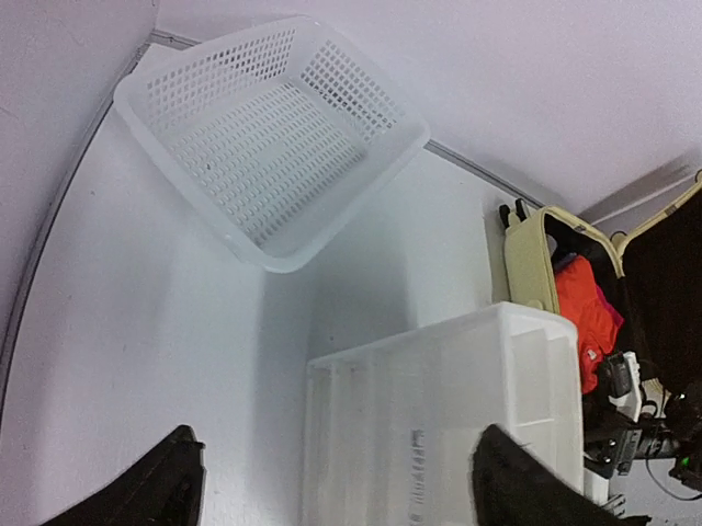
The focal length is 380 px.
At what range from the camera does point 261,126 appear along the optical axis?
0.48 m

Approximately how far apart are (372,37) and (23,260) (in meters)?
0.54

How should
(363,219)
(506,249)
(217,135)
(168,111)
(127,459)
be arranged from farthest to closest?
(506,249), (363,219), (217,135), (168,111), (127,459)

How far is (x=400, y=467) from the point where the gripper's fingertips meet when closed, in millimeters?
183

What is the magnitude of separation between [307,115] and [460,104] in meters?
0.28

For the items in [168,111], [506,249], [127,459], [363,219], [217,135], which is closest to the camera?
[127,459]

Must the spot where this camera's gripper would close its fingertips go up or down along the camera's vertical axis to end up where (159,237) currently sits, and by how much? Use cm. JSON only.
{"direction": "up", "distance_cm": 7.4}

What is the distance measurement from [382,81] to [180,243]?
349 millimetres

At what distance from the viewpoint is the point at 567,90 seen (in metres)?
0.53

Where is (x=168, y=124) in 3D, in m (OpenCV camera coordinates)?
(-0.205, -0.157, 0.392)

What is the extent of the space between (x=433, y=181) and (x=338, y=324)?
322mm

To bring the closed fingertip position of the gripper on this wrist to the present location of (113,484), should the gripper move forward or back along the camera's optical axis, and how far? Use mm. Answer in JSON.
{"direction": "back", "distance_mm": 35}

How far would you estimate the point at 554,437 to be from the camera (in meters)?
0.22

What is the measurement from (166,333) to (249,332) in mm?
89

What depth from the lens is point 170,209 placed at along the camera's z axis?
389 millimetres

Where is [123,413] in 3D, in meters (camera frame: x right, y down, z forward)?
(-0.209, 0.150, 0.296)

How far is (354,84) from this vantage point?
511 mm

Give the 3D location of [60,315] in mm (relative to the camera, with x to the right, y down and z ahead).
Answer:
(-278, 57, 296)

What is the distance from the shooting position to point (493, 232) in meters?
0.66

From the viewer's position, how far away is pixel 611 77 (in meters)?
0.48

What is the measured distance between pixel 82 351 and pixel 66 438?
0.293ft

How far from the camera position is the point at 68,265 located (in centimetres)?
31.4

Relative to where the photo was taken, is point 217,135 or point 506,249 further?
point 506,249

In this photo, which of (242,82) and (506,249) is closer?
(242,82)

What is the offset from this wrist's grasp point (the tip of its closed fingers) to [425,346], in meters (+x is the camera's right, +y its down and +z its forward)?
(0.058, 0.009, 0.156)

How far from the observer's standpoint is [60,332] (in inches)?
11.43
